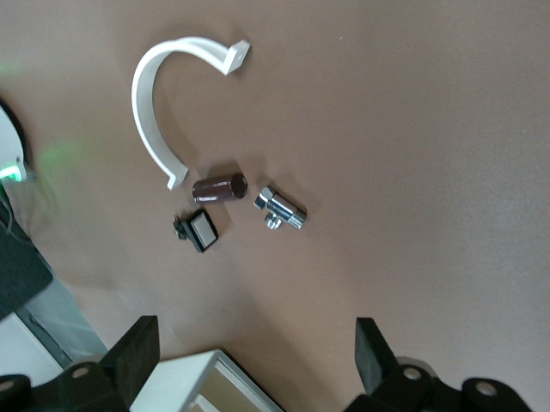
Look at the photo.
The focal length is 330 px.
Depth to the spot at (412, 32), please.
The spot at (412, 32) sits about 24.2 centimeters away.
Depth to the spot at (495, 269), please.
The spot at (495, 269) sits about 31.2 centimeters away.
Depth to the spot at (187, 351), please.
The spot at (187, 351) sits about 69.2 centimeters away.
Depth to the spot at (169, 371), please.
The spot at (169, 371) sits about 65.5 centimeters away.
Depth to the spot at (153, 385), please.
The spot at (153, 385) sits about 65.1 centimeters away.
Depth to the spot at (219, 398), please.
The spot at (219, 398) sits about 59.2 centimeters away.
